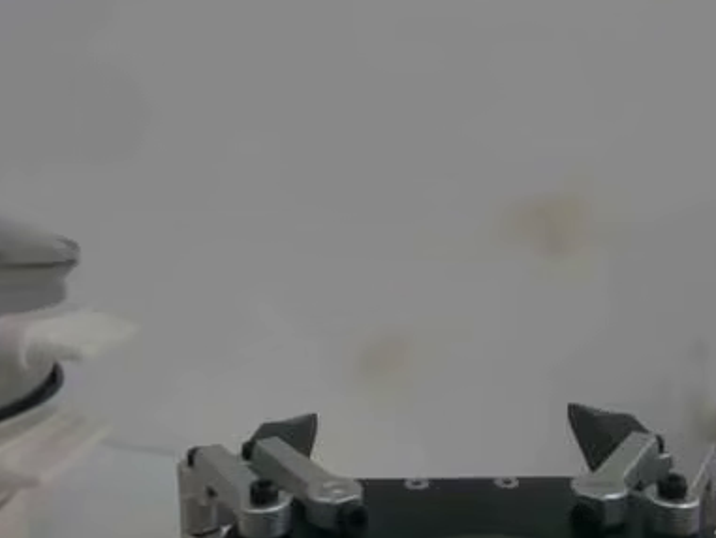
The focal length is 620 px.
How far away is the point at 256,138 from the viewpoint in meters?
0.688

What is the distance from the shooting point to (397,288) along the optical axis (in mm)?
698

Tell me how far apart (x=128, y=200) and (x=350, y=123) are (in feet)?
0.823

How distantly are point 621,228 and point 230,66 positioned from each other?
18.69 inches

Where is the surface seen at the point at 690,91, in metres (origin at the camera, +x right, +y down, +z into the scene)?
(0.391, -0.209, 0.692)

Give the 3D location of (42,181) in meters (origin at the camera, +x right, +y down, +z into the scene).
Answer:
(-0.328, -0.091, 0.681)

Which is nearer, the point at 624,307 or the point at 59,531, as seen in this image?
the point at 59,531

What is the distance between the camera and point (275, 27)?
2.239 feet

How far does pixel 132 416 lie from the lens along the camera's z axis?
0.691 m

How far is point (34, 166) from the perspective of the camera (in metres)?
0.680

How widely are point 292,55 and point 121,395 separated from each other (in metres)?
0.412

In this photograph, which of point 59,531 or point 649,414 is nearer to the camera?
point 59,531

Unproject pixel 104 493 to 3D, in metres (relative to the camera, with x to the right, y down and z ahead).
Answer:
(-0.219, 0.196, 0.558)

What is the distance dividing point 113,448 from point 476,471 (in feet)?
1.291

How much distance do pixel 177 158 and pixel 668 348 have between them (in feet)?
1.969

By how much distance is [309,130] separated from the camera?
2.260ft

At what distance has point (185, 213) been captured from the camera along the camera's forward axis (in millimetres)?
688

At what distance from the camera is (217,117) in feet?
2.249

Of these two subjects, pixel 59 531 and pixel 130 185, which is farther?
pixel 130 185

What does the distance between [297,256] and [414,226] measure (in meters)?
0.134

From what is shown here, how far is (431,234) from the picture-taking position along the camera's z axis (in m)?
0.696
